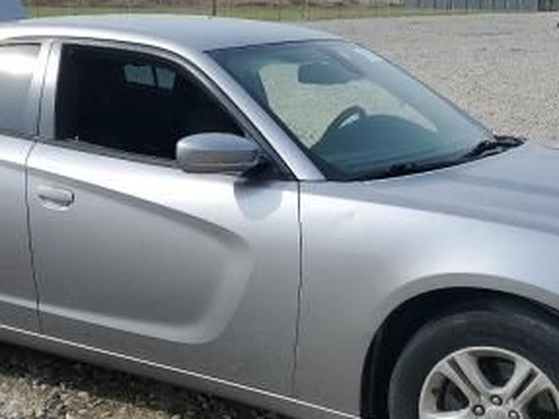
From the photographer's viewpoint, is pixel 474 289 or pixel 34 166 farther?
pixel 34 166

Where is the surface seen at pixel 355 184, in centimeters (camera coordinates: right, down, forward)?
(26, -8, 357)

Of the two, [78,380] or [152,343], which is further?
[78,380]

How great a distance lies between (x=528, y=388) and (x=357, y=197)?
83cm

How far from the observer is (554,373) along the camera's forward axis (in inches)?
121

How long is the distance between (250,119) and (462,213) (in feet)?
2.89

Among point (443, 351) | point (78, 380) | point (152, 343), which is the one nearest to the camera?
point (443, 351)

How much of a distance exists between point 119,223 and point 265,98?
2.30ft

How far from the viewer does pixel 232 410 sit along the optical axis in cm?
427

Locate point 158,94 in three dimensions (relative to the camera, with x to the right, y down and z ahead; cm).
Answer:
(-46, -43, 404)

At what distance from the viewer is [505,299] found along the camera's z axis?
322 centimetres

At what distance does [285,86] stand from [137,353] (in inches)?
45.9

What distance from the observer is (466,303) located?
3.29 m

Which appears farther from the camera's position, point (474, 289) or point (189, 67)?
point (189, 67)

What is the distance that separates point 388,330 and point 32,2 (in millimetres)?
52936

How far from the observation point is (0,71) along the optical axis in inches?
174

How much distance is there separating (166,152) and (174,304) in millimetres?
566

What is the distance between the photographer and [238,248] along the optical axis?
363cm

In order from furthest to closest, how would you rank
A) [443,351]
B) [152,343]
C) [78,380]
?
[78,380]
[152,343]
[443,351]

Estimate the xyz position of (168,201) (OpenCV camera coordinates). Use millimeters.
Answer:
(-393, -27, 3774)

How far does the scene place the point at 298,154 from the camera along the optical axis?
12.0 ft

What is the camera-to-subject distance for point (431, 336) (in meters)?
3.29

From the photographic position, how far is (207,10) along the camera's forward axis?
54.3 m
